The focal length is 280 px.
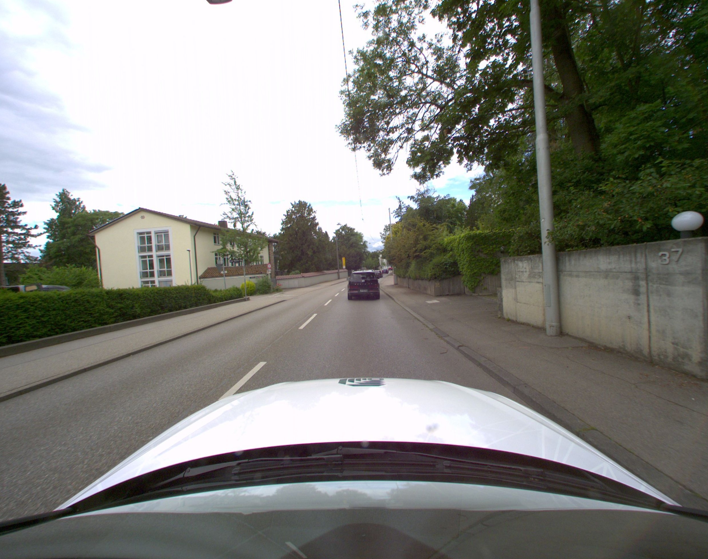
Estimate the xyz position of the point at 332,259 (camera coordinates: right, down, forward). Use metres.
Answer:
(-4.63, -4.27, 60.03)

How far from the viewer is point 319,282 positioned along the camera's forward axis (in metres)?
44.3

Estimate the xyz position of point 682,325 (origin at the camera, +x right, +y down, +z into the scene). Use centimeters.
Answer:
(393, 54, 329)

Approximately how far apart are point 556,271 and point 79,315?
512 inches

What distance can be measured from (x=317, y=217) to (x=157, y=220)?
2273 centimetres

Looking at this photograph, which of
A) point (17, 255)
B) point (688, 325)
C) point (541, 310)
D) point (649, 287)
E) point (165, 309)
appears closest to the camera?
point (688, 325)

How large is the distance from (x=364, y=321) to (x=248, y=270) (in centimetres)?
2493

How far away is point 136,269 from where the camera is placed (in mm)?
33132

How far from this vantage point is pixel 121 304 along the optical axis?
1030 centimetres

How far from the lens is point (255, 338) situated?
683cm

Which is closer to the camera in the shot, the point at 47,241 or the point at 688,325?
the point at 688,325

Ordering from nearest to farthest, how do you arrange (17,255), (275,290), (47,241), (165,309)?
1. (165,309)
2. (275,290)
3. (17,255)
4. (47,241)

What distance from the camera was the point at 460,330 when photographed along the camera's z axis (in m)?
6.72

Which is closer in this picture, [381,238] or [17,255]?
[17,255]

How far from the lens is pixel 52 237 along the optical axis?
5492 centimetres

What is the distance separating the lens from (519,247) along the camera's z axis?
7191mm

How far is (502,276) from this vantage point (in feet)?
24.2

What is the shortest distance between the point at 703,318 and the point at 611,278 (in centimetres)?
116

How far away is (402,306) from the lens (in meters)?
12.2

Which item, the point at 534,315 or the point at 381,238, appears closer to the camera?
the point at 534,315

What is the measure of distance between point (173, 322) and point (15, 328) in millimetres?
3950

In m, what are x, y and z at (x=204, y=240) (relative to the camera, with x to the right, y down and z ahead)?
(-18.57, -4.75, 34.53)

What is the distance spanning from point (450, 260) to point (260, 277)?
21329mm
